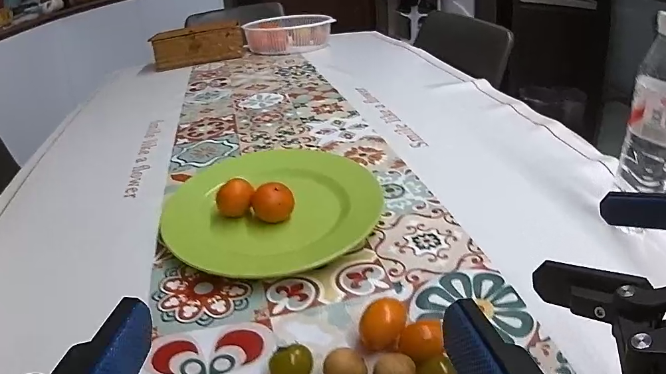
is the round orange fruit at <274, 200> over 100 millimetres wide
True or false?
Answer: False.
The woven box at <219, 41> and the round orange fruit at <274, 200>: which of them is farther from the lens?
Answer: The woven box.
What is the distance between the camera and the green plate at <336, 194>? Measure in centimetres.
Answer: 42.2 centimetres.
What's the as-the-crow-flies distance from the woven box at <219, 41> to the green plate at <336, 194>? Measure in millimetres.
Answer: 799 millimetres.
